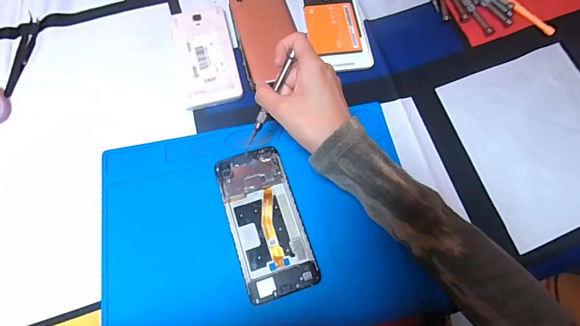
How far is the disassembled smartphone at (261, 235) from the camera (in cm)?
33.9
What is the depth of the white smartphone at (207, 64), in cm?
41.1
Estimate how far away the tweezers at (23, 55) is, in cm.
41.0
